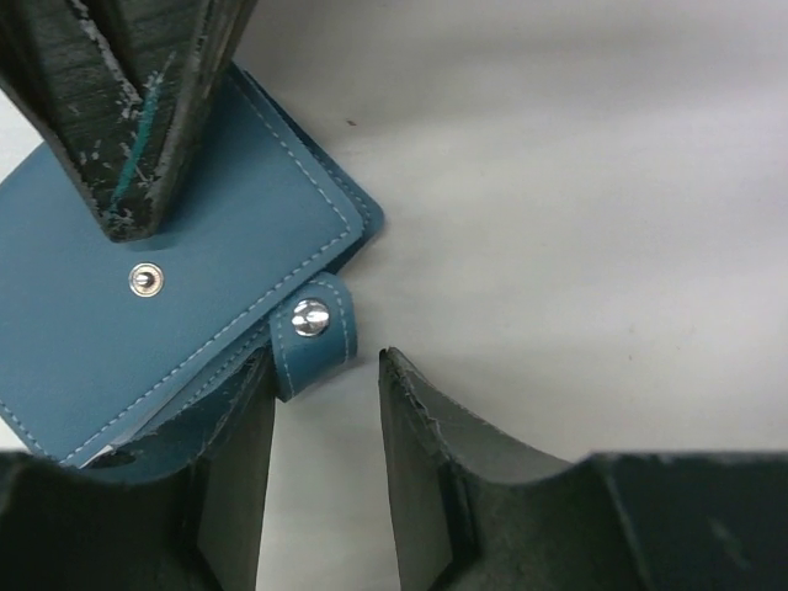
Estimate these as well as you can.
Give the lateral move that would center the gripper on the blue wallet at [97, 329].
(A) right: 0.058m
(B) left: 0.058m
(B)
